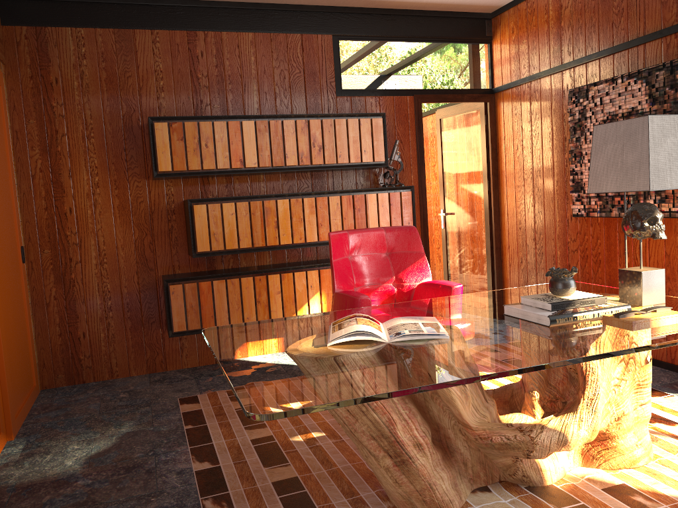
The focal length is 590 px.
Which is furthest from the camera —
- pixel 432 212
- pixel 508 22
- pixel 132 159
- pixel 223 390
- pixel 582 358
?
pixel 432 212

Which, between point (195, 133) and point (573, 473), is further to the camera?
point (195, 133)

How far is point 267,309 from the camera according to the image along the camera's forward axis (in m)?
4.07

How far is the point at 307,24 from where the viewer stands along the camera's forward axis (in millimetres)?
4350

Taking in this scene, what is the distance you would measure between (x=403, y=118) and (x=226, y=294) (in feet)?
6.45

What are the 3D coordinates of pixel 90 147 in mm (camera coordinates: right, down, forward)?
(-1665, -711, 3931)

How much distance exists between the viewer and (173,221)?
4138mm

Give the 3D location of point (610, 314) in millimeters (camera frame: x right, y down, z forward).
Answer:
(959, 214, 2076)

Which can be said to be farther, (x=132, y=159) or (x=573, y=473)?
(x=132, y=159)

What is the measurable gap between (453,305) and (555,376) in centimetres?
51

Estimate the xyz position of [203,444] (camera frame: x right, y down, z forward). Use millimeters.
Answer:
(-654, 923, 2836)

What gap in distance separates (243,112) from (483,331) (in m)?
2.79

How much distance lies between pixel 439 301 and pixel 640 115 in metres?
1.82

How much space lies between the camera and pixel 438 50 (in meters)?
4.74

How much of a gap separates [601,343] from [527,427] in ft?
1.66

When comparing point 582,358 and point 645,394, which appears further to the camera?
point 645,394

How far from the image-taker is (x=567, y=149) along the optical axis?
4.14 metres

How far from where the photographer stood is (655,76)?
10.9 ft

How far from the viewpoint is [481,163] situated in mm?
5068

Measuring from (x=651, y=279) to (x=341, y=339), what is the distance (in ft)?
4.21

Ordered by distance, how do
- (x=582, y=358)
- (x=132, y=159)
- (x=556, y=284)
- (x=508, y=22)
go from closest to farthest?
(x=582, y=358)
(x=556, y=284)
(x=132, y=159)
(x=508, y=22)

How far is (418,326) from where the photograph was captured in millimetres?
2137

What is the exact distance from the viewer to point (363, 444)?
6.56ft
